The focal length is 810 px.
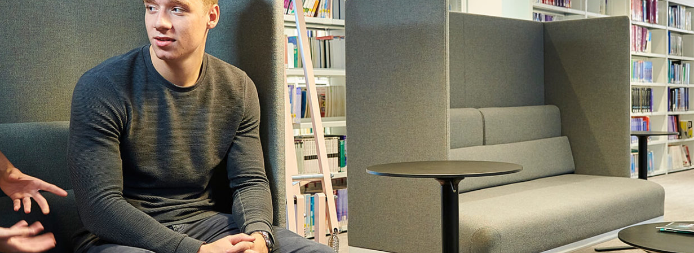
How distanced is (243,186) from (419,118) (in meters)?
1.09

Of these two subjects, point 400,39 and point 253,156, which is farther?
point 400,39

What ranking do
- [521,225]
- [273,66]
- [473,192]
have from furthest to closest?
1. [473,192]
2. [521,225]
3. [273,66]

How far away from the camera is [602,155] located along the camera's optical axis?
170 inches

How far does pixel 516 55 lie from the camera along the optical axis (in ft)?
14.5

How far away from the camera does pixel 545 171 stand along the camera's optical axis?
423cm

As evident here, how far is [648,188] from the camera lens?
3915 millimetres

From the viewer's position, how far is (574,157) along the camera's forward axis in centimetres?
447

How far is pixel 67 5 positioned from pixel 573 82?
2.85 m

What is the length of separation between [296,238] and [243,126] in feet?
1.18

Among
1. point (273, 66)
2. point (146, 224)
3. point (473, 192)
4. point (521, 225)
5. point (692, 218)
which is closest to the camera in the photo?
point (146, 224)

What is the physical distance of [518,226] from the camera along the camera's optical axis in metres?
3.00

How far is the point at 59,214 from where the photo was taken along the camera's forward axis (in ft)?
7.51

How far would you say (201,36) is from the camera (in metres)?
2.24

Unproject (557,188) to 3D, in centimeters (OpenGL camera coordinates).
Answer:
(101, -29, -377)

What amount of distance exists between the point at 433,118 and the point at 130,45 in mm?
1143

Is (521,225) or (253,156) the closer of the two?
(253,156)

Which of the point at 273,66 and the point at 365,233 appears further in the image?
the point at 365,233

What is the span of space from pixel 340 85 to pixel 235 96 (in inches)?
111

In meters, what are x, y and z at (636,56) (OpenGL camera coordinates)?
(3.08, 0.75, -8.38)

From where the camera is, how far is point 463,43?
13.6 feet

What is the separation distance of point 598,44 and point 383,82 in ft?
5.08

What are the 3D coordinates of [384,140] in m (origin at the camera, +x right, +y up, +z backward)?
(0.16, -0.06, -3.35)
